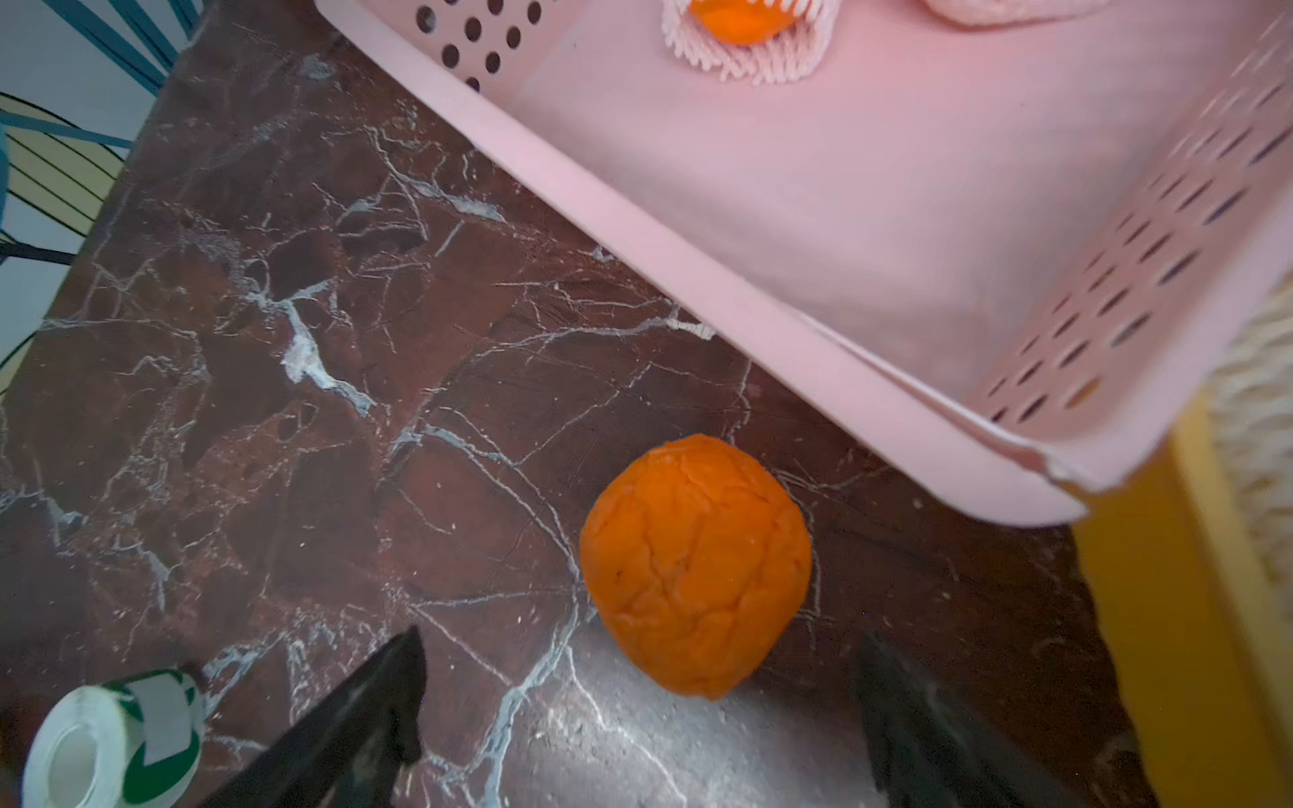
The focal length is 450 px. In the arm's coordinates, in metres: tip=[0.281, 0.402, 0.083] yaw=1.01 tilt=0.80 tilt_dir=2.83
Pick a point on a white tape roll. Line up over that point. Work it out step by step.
White tape roll: at (118, 738)
Where the gripper would land: (650, 646)
Offset right in the image ≈ -0.216 m
Offset up in the image ≈ -0.047 m
Image right, in the arm's axes = (cos(yaw), sin(yaw)) = (cos(1.01), sin(1.01)) = (0.532, 0.847)
Image up, in the arm's axes = (-sin(yaw), cos(yaw)) = (-0.847, 0.532)
Move = offset right × image right + offset up × image up = -0.216 × (0.532, 0.847) + (-0.047) × (-0.847, 0.532) = (-0.075, -0.208) m
Target = tip + move = (0.281, 0.402) + (-0.075, -0.208) = (0.206, 0.194) m
Length of the move = √((-0.075)² + (-0.208)²) = 0.221 m
Lined up already (within 0.02 m)? 0.221 ≥ 0.02, so no
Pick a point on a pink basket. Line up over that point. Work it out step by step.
Pink basket: at (980, 231)
Where the gripper would land: (650, 646)
Offset right in the image ≈ 0.109 m
Offset up in the image ≈ 0.122 m
Image right, in the arm's axes = (cos(yaw), sin(yaw)) = (cos(1.01), sin(1.01)) = (0.532, 0.847)
Image up, in the arm's axes = (-sin(yaw), cos(yaw)) = (-0.847, 0.532)
Move = offset right × image right + offset up × image up = 0.109 × (0.532, 0.847) + 0.122 × (-0.847, 0.532) = (-0.045, 0.157) m
Target = tip + move = (0.281, 0.402) + (-0.045, 0.157) = (0.236, 0.559) m
Length of the move = √((-0.045)² + 0.157²) = 0.163 m
Lined up already (within 0.02 m)? 0.163 ≥ 0.02, so no
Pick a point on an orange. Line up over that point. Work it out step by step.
Orange: at (693, 540)
Where the gripper would land: (650, 646)
Offset right in the image ≈ 0.011 m
Offset up in the image ≈ 0.021 m
Image right, in the arm's axes = (cos(yaw), sin(yaw)) = (cos(1.01), sin(1.01)) = (0.532, 0.847)
Image up, in the arm's axes = (-sin(yaw), cos(yaw)) = (-0.847, 0.532)
Move = offset right × image right + offset up × image up = 0.011 × (0.532, 0.847) + 0.021 × (-0.847, 0.532) = (-0.012, 0.020) m
Target = tip + move = (0.281, 0.402) + (-0.012, 0.020) = (0.269, 0.422) m
Length of the move = √((-0.012)² + 0.020²) = 0.023 m
Lined up already (within 0.02 m)? 0.023 ≥ 0.02, so no
